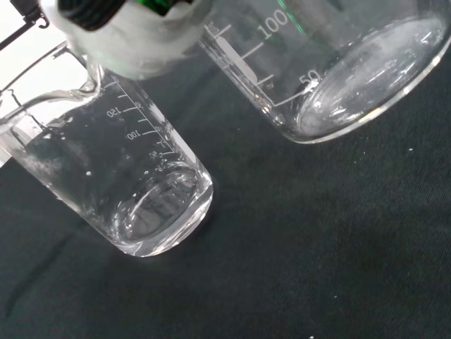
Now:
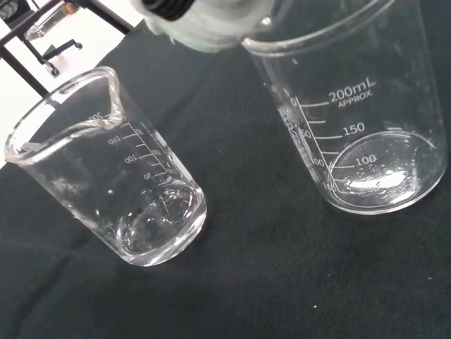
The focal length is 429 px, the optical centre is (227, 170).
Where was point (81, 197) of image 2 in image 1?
[56, 177]
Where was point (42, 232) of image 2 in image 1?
[54, 207]
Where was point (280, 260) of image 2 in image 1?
[284, 267]
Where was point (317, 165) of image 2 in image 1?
moved
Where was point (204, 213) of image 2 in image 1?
[208, 199]
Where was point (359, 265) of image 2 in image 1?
[378, 287]
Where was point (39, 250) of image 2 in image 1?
[48, 226]
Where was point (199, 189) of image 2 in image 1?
[205, 172]
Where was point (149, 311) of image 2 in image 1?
[134, 310]
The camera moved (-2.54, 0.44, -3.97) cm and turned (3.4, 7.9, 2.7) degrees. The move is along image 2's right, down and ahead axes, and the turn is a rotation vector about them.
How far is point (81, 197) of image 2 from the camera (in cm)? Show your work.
Same point in image 1: (56, 177)
Lens distortion: small
Corrected for the turn = (56, 177) rotated by (-3.4, -7.9, -2.7) degrees = (-17, 214)
Disparity in x = -17 - 81 = -98 px
Pixels from centre = -17 - 227 = -244 px
Depth = (focal length · move right - pixels from centre · move ahead) / disparity = (429 · (-2.54) - (-244) · (-3.97)) / (-98) = (-1089.66 - 968.68) / (-98) = -2058.34 / (-98) = 21.0 cm
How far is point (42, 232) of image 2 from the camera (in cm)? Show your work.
Same point in image 1: (54, 207)
Lens distortion: small
Corrected for the turn = (54, 207) rotated by (-3.4, -7.9, -2.7) degrees = (-18, 247)
Disparity in x = -18 - 42 = -60 px
Pixels from centre = -18 - 227 = -245 px
Depth = (focal length · move right - pixels from centre · move ahead) / disparity = (429 · (-2.54) - (-245) · (-3.97)) / (-60) = (-1089.66 - 972.65) / (-60) = -2062.31 / (-60) = 34.4 cm
